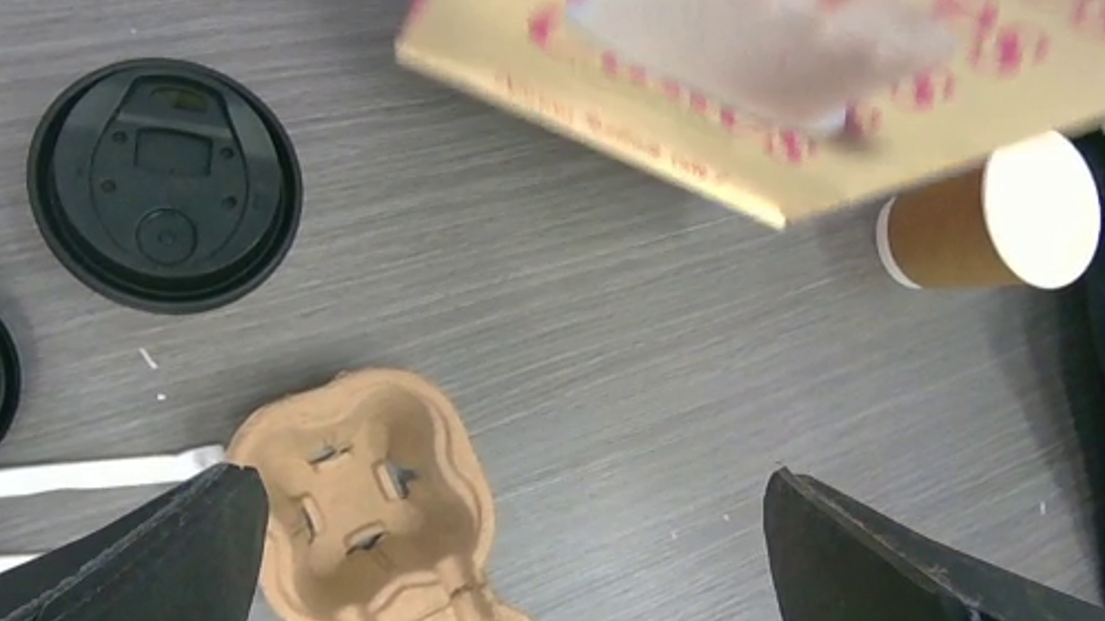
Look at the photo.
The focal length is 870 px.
Query: Before the grasp: does the black lid seen at <163, 171> fit within a 5cm grip aperture?
Result: no
Query: Between the brown paper coffee cup and the black lid seen at <163, 171>, which is nearer the lens?
Result: Pretty sure it's the black lid.
